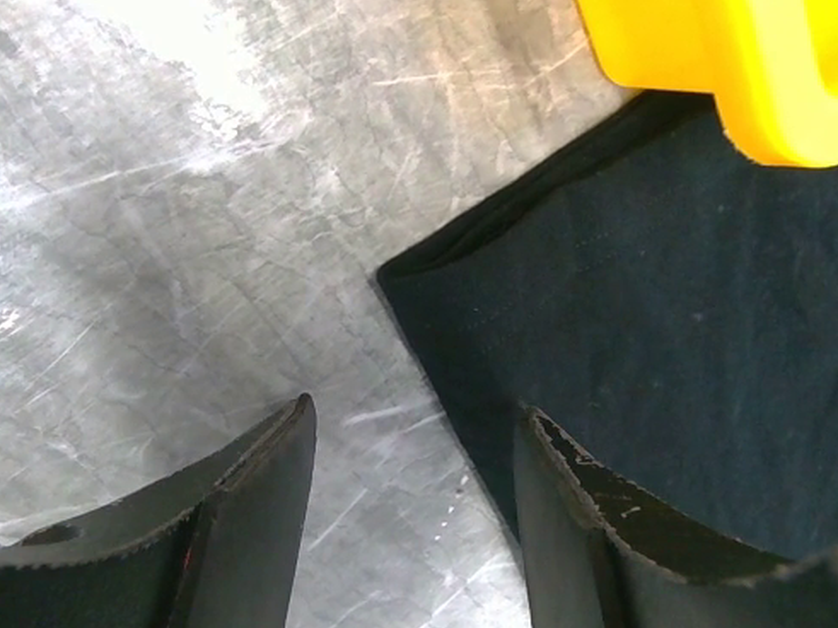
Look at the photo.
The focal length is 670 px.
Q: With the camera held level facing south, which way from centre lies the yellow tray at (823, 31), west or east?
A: west
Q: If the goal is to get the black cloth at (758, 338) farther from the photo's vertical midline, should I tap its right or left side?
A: left
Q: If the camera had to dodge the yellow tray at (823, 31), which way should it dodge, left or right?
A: left
